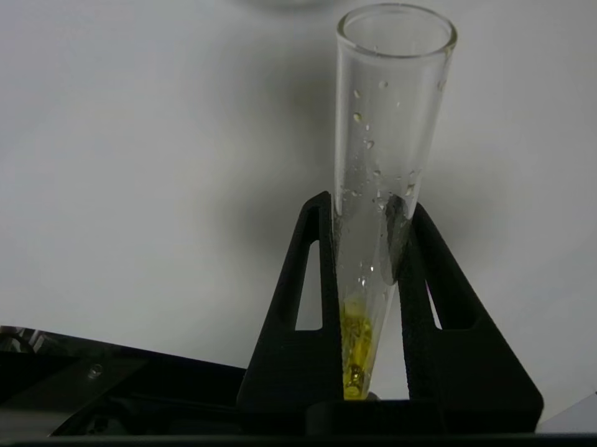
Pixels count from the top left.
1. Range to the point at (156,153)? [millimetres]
187 mm.
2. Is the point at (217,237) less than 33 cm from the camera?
Yep.
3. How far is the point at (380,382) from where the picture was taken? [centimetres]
38.4 cm.
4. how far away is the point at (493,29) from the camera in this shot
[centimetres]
18.0 cm.
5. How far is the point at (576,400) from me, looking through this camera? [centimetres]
60.2 cm.
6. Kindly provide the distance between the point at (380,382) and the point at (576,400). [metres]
0.441 m.
